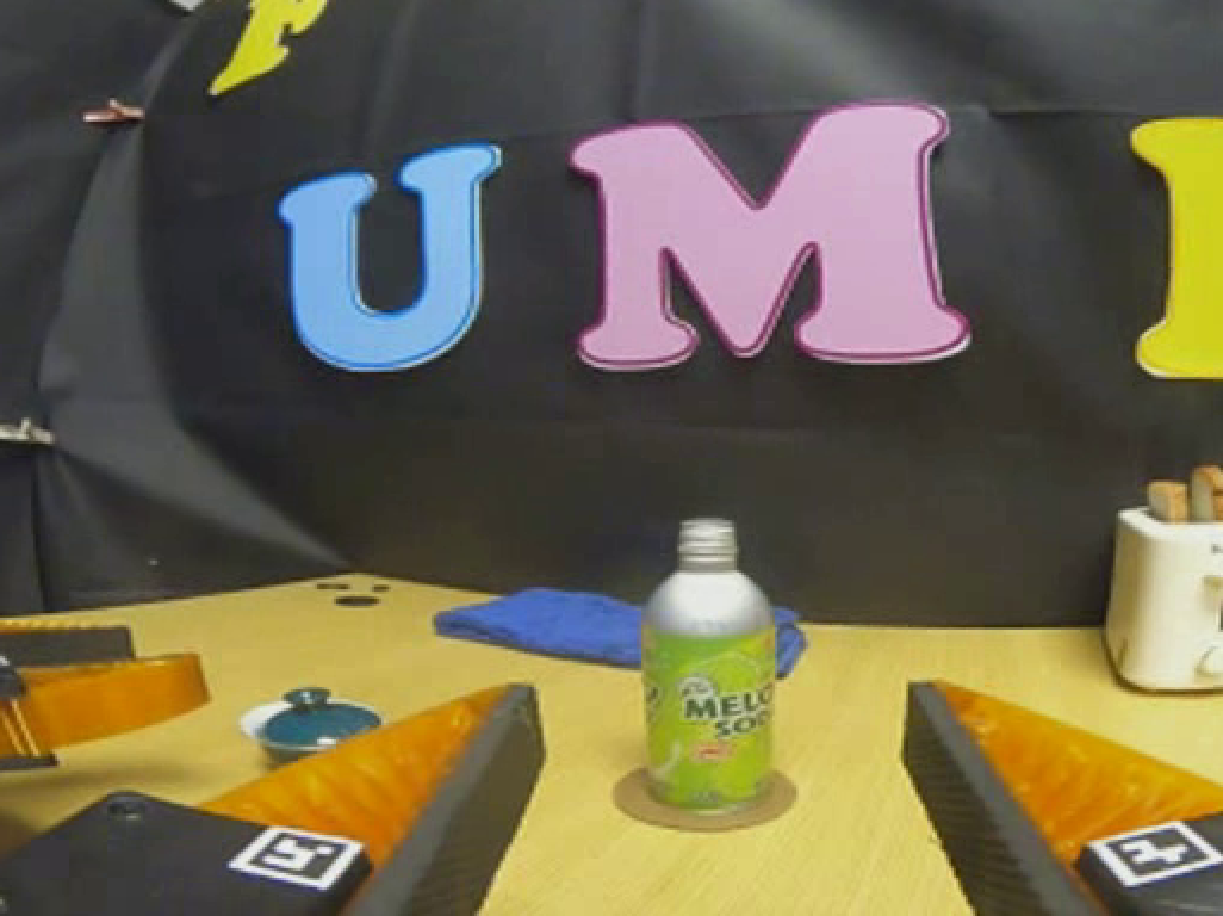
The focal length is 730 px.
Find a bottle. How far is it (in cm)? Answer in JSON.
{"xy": [711, 630], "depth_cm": 33.3}
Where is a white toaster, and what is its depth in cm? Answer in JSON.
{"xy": [1200, 571], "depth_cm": 43.0}
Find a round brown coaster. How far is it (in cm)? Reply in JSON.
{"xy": [766, 809], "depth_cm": 35.8}
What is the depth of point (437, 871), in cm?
7.5
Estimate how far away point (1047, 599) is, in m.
0.64
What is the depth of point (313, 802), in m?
0.09
